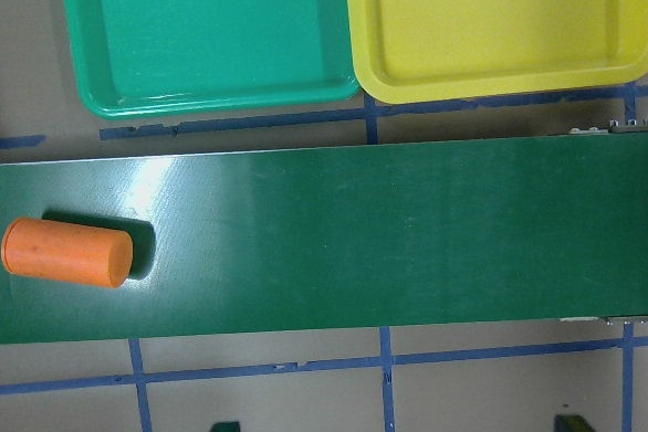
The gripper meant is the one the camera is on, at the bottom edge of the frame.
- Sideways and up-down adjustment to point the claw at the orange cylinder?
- 10.1 inches to the left; 1.2 inches up
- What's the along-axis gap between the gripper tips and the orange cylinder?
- about 9.5 inches
